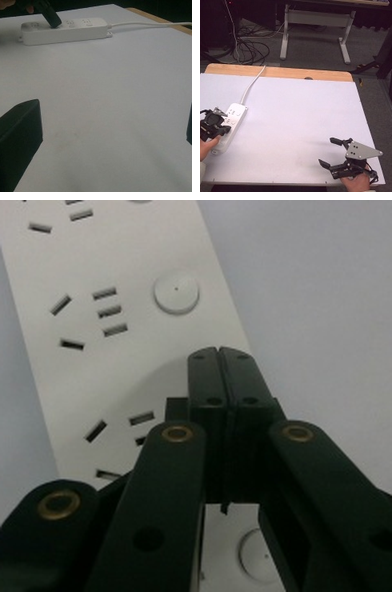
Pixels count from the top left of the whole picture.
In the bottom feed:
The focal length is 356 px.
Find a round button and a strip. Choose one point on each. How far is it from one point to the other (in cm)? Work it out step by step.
Round button: at (175, 292), depth ≈ 11.7 cm
Strip: at (92, 305), depth ≈ 11.7 cm
Gap in the image plane ≈ 2.8 cm
Depth gap = 11.7 − 11.7 = 0.0 cm
Total distance = √(gap in the image plane² + depth gap²) = √(2.8² + 0.0²) = 2.8 cm
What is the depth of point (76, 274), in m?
0.119
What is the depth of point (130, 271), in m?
0.119
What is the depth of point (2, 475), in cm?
13.5
